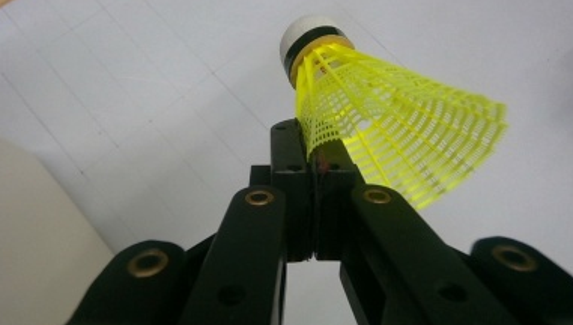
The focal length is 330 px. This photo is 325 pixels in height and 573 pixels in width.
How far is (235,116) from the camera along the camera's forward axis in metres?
0.250

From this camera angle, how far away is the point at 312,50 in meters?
0.103

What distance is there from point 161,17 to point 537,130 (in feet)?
1.042

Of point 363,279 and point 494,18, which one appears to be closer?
point 363,279

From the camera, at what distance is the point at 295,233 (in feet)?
0.289

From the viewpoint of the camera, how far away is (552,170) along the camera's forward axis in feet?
0.840

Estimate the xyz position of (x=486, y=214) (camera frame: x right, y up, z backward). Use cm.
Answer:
(15.0, -3.9, -24.4)

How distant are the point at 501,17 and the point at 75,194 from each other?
0.373 meters

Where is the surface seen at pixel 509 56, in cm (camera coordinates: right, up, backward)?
(18.9, 9.0, -27.8)

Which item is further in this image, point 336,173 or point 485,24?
point 485,24

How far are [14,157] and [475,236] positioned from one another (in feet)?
1.025

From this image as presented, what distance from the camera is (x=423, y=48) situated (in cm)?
27.5

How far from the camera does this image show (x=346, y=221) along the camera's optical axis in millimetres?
82

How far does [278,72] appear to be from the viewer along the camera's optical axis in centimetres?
26.1

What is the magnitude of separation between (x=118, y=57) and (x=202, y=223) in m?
0.147

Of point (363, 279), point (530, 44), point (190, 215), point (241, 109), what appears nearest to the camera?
point (363, 279)

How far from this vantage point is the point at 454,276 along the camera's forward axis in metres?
0.055

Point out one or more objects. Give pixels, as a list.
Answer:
- yellow shuttlecock (384, 122)
